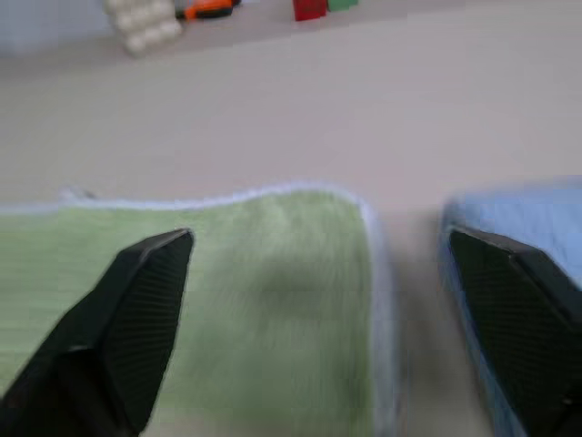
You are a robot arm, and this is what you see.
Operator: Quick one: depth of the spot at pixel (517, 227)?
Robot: Approximately 12.2 centimeters
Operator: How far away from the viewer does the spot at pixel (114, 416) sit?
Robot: Approximately 6.4 centimeters
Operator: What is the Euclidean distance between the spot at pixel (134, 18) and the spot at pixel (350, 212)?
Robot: Approximately 48.6 centimeters
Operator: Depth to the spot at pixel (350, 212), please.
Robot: Approximately 19.2 centimeters
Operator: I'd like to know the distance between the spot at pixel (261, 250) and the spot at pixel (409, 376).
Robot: Approximately 9.0 centimeters
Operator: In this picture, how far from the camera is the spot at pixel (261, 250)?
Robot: Approximately 18.6 centimeters
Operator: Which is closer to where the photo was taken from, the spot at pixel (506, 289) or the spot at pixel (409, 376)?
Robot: The spot at pixel (506, 289)
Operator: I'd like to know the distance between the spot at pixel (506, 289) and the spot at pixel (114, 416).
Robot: Approximately 8.0 centimeters
